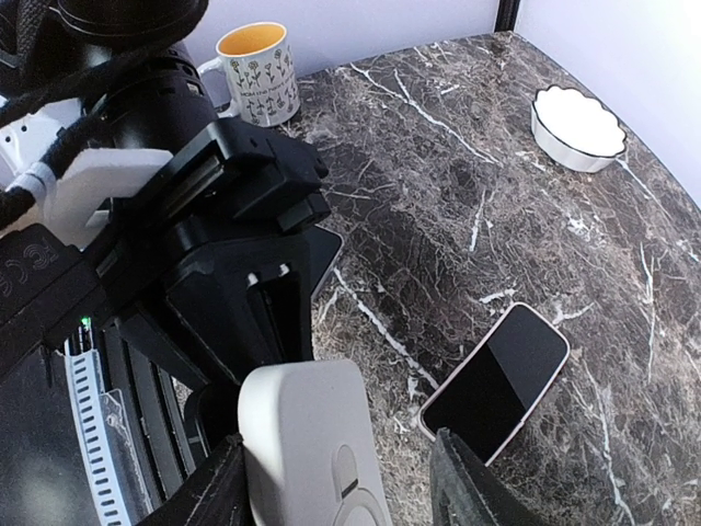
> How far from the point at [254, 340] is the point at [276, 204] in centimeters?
around 4.5 cm
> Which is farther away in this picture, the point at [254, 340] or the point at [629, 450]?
the point at [629, 450]
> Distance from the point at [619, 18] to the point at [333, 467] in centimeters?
around 68.7 cm
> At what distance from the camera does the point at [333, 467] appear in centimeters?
around 9.5 cm
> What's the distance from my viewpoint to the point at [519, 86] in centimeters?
around 49.0 cm
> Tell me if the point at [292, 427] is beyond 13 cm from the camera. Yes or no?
no
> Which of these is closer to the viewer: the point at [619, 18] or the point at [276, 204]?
the point at [276, 204]
